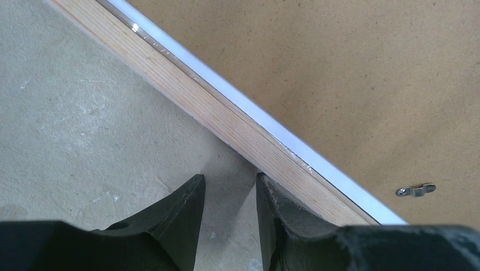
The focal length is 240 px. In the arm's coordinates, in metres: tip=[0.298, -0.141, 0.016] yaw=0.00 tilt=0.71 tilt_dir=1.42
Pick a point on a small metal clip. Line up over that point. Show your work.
Small metal clip: pixel (427, 188)
Where the gripper would land: (230, 176)
Gap right in the picture ~ 0.140 m
Gap up in the picture ~ -0.013 m
Picture right, in the arm's axes = (cos(yaw), sin(yaw)) = (cos(0.00), sin(0.00)) = (1.000, 0.000)
Picture up, in the arm's axes = (-sin(yaw), cos(yaw)) = (0.000, 1.000)
Move = gap right * picture right + gap up * picture up = 0.140 * (1.000, 0.000) + (-0.013) * (0.000, 1.000) = (0.140, -0.013) m
New position = tip + move = (0.298, -0.141) + (0.140, -0.013) = (0.438, -0.154) m
Distance to move = sqrt(0.140**2 + (-0.013)**2) = 0.141 m
Lined up before moving (within 0.02 m)? 0.141 >= 0.02, so no
